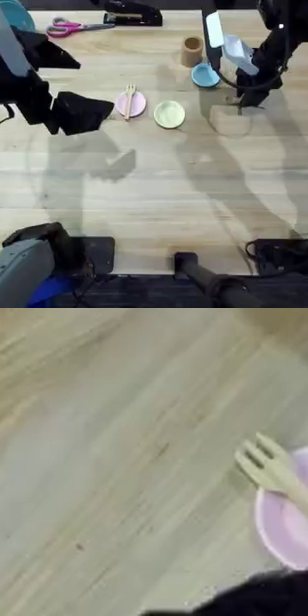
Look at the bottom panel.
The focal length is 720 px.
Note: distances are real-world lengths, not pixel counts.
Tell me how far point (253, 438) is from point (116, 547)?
10.3 centimetres

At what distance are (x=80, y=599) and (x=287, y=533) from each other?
12.2 cm

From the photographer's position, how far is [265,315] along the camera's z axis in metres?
0.472

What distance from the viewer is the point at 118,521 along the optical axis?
0.439 meters

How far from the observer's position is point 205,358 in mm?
469

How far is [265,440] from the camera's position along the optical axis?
1.383 ft

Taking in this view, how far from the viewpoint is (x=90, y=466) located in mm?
456

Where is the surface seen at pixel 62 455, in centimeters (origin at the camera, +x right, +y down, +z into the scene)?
(-5.2, -0.3, 46.3)

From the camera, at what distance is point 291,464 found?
41.5 cm

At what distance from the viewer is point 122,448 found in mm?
457

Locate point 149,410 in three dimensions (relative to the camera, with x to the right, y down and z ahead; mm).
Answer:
(-1, -31, 463)

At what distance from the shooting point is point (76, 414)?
47.2 centimetres

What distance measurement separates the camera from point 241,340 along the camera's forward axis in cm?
46.9

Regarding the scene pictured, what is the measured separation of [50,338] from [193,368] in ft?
0.306

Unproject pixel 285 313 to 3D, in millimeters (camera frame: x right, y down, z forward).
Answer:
(84, -96, 470)

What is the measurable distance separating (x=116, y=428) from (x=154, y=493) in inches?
1.94
